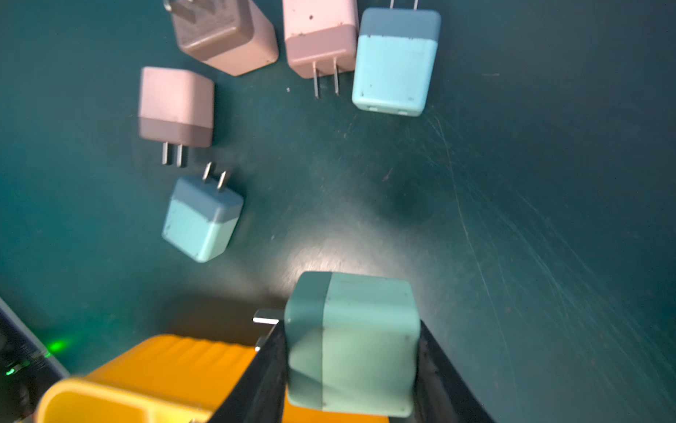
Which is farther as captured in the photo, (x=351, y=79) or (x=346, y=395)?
(x=351, y=79)

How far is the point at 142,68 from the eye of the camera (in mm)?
190

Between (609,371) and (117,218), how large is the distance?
0.369m

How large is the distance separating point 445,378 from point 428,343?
0.012 m

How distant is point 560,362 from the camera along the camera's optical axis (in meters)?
0.151

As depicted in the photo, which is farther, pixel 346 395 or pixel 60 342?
pixel 60 342

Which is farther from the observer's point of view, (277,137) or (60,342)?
(60,342)

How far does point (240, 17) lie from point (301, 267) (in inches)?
5.78

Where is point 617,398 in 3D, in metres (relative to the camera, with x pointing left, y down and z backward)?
(-0.163, 0.102, -0.147)

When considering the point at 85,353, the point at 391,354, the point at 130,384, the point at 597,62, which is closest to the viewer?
the point at 391,354

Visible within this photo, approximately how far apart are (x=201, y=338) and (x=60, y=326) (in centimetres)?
17.1

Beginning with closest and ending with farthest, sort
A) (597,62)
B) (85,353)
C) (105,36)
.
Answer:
(597,62) → (105,36) → (85,353)

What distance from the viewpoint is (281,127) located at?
0.558ft

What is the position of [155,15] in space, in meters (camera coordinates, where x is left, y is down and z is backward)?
(0.138, -0.138, -0.180)

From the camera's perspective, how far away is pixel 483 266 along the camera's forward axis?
0.153m

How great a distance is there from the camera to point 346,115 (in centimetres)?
15.8

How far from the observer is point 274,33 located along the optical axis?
156 mm

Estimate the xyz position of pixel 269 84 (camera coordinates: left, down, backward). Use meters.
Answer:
(0.048, -0.082, -0.167)

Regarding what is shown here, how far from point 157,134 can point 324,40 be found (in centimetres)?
12.5

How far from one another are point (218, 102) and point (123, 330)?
218 mm

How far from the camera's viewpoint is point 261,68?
16.7cm

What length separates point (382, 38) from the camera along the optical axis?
4.86 inches

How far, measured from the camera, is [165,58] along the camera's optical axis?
0.184m
